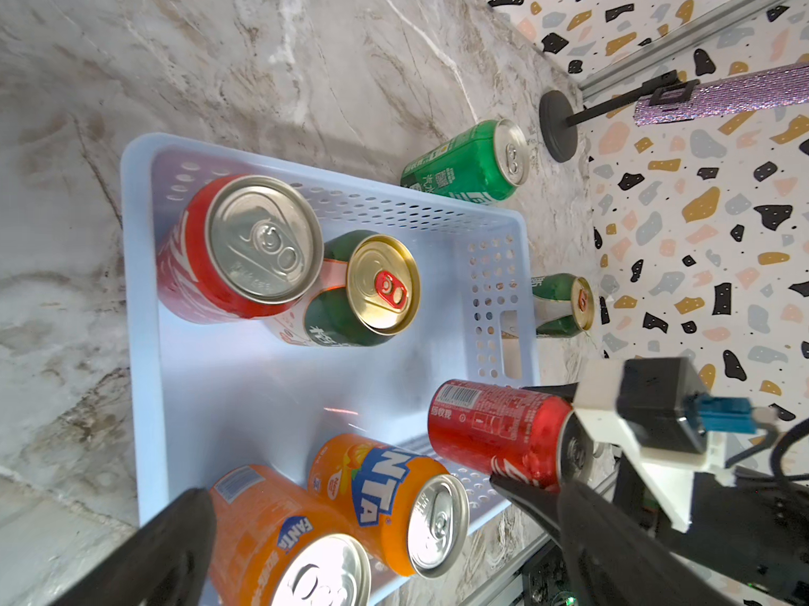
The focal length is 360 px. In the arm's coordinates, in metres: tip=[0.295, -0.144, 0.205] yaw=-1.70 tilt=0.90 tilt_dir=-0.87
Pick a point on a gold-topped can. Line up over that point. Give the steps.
Gold-topped can: at (357, 306)
Where the gripper would land: (201, 418)
Offset right in the picture: about 0.045 m
Offset up in the picture: about 0.062 m
Picture right, in the arm's axes = (cos(yaw), sin(yaw)) = (cos(-1.70), sin(-1.70)) = (-0.129, -0.992)
Picture up, in the arm's axes = (-sin(yaw), cos(yaw)) = (0.992, -0.129)
Move = offset right * picture right + offset up * picture up = 0.045 * (-0.129, -0.992) + 0.062 * (0.992, -0.129) = (0.056, -0.053) m
Goal = tip + move = (0.295, -0.144) + (0.056, -0.053) = (0.351, -0.197) m
Distance to move = sqrt(0.056^2 + (-0.053)^2) = 0.077 m
Lined up before moving (within 0.02 m)? 0.077 >= 0.02, so no
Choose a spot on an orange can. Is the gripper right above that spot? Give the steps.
Orange can: at (397, 494)
Where the gripper would land: (201, 418)
Offset right in the picture: about 0.085 m
Offset up in the picture: about -0.037 m
Picture right, in the arm's axes = (cos(yaw), sin(yaw)) = (cos(-1.70), sin(-1.70)) = (-0.129, -0.992)
Picture up, in the arm's axes = (-sin(yaw), cos(yaw)) = (0.992, -0.129)
Move = offset right * picture right + offset up * picture up = 0.085 * (-0.129, -0.992) + (-0.037) * (0.992, -0.129) = (-0.048, -0.080) m
Goal = tip + move = (0.295, -0.144) + (-0.048, -0.080) = (0.247, -0.224) m
Distance to move = sqrt((-0.048)^2 + (-0.080)^2) = 0.093 m
Lined up (within 0.02 m)? 0.093 >= 0.02, so no
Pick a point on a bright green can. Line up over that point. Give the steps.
Bright green can: at (474, 169)
Where the gripper would land: (201, 418)
Offset right in the picture: about 0.172 m
Offset up in the picture: about 0.183 m
Picture right, in the arm's axes = (cos(yaw), sin(yaw)) = (cos(-1.70), sin(-1.70)) = (-0.129, -0.992)
Picture up, in the arm's axes = (-sin(yaw), cos(yaw)) = (0.992, -0.129)
Move = offset right * picture right + offset up * picture up = 0.172 * (-0.129, -0.992) + 0.183 * (0.992, -0.129) = (0.159, -0.194) m
Goal = tip + move = (0.295, -0.144) + (0.159, -0.194) = (0.454, -0.338) m
Distance to move = sqrt(0.159^2 + (-0.194)^2) = 0.251 m
Lined up before moving (within 0.02 m)? 0.251 >= 0.02, so no
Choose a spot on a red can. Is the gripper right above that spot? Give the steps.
Red can: at (510, 432)
Where the gripper would land: (201, 418)
Offset right in the picture: about 0.161 m
Offset up in the picture: about -0.009 m
Picture right, in the arm's axes = (cos(yaw), sin(yaw)) = (cos(-1.70), sin(-1.70)) = (-0.129, -0.992)
Picture up, in the arm's axes = (-sin(yaw), cos(yaw)) = (0.992, -0.129)
Move = offset right * picture right + offset up * picture up = 0.161 * (-0.129, -0.992) + (-0.009) * (0.992, -0.129) = (-0.030, -0.159) m
Goal = tip + move = (0.295, -0.144) + (-0.030, -0.159) = (0.265, -0.303) m
Distance to move = sqrt((-0.030)^2 + (-0.159)^2) = 0.162 m
Lined up (within 0.02 m)? 0.162 >= 0.02, so no
